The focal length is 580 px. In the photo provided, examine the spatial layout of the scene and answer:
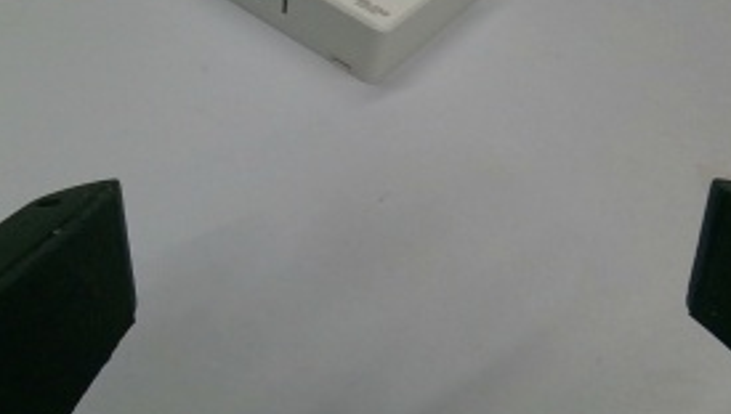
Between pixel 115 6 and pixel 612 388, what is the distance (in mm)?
211

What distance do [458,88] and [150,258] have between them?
0.411 feet

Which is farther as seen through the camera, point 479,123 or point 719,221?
point 479,123

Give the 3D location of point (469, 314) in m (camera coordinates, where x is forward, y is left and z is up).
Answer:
(0.163, -0.029, -0.030)

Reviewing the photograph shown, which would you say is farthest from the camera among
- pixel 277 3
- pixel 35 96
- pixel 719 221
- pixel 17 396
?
pixel 277 3

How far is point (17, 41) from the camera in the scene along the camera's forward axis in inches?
7.74

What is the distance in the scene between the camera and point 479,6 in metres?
0.25

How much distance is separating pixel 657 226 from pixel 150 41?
18.8 cm

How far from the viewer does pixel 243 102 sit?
0.20 meters

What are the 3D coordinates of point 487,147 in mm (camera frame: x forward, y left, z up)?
(202, -43, 21)

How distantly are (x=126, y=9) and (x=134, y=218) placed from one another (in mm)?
95

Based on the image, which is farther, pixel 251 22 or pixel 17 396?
pixel 251 22

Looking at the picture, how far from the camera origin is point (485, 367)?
0.507 feet

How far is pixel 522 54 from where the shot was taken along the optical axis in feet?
0.77

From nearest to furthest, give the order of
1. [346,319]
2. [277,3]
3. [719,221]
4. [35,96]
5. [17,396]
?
[17,396], [719,221], [346,319], [35,96], [277,3]

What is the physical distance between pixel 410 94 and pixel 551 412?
117 mm

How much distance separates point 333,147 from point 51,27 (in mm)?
110

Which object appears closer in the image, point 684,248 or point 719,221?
point 719,221

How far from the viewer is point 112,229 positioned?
86 millimetres

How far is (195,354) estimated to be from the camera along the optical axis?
145 mm

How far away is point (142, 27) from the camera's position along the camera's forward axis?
0.21m

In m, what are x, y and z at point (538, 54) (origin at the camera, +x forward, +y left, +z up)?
(0.236, -0.071, 0.063)

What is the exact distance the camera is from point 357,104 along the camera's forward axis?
0.20 meters
